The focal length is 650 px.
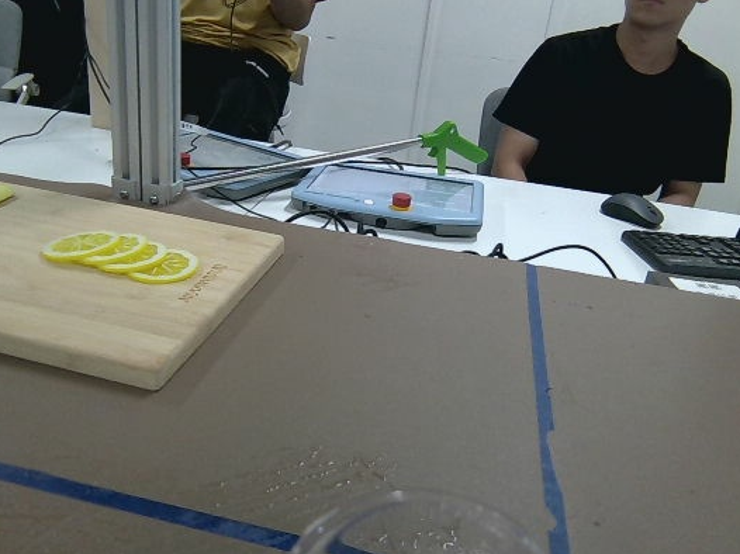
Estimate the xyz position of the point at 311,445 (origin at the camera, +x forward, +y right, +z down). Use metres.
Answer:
(0.371, -0.033, 0.096)

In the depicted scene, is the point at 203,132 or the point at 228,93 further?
the point at 228,93

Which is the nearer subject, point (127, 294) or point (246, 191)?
point (127, 294)

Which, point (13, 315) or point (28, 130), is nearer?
point (13, 315)

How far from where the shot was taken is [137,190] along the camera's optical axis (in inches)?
25.91

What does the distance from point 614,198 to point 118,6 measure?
890 millimetres

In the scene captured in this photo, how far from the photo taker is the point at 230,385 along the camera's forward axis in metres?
0.412

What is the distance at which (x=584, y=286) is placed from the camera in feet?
2.017

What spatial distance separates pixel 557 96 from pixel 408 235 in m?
0.717

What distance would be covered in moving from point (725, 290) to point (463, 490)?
51.4 cm

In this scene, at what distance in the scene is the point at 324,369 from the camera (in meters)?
0.441

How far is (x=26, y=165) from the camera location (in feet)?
3.481

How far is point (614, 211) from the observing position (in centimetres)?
115.9

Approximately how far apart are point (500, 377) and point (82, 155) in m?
0.957

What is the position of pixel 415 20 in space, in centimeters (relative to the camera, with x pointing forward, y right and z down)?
(236.4, 16.7, -93.9)

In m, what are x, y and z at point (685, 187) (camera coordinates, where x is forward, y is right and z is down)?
(1.498, 0.721, -0.204)

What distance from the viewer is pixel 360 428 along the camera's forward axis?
38.9cm

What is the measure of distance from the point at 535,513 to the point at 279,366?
0.186 metres

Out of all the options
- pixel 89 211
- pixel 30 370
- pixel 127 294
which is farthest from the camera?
pixel 89 211

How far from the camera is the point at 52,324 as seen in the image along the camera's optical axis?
0.421m

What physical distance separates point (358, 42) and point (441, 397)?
2219 mm

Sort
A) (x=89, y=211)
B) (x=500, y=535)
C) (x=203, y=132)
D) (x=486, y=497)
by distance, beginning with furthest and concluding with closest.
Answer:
(x=203, y=132) > (x=89, y=211) > (x=486, y=497) > (x=500, y=535)

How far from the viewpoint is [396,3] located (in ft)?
7.718
